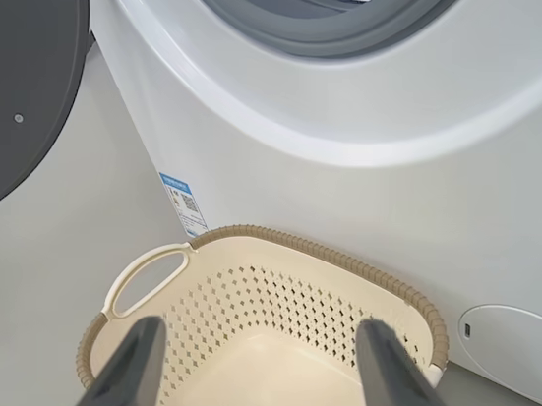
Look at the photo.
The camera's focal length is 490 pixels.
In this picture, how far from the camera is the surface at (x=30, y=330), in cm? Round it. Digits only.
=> 60
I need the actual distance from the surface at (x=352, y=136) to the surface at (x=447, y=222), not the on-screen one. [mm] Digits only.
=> 96
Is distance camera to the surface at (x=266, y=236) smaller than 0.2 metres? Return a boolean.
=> false
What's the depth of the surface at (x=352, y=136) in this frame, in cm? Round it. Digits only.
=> 38
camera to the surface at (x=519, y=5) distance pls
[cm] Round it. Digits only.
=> 25
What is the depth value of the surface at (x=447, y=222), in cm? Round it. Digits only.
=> 33
